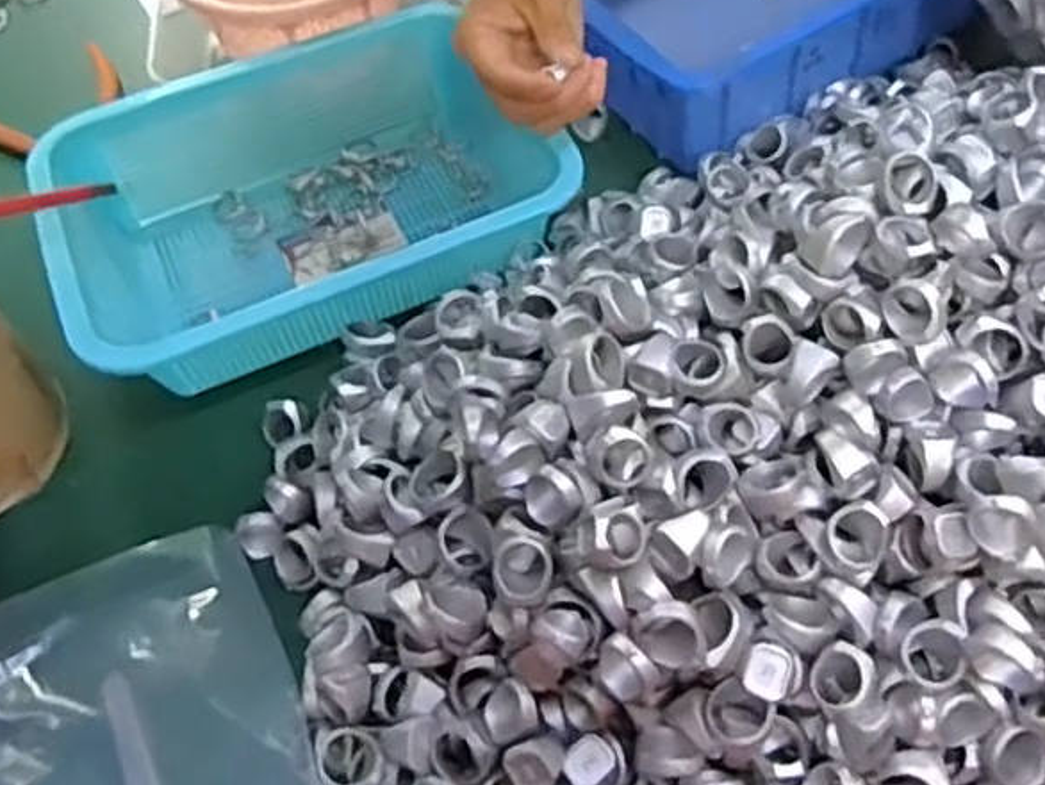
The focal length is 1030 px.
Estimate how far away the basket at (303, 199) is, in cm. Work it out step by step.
Edges: (59, 322), (579, 149)
True size ≈ 31.2 cm
Size in the image = √((579 - 59)² + (322 - 149)²) = 548 px
Depth = focal length × true size / size in the image = 1030 × 31.2 / 548 = 58.6 cm
